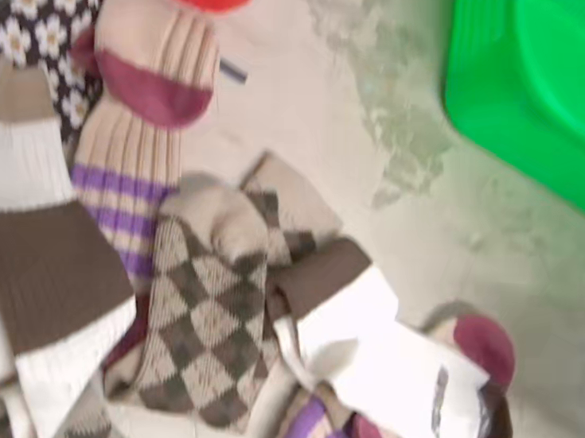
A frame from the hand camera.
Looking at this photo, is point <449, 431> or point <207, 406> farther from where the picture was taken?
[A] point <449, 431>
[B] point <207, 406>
A
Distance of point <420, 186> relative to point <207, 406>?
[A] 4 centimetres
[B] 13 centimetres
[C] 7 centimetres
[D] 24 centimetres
D
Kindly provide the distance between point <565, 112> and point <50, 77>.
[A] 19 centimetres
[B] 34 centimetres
B
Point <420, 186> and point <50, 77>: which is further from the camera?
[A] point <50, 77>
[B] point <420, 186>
B
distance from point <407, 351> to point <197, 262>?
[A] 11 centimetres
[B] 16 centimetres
B
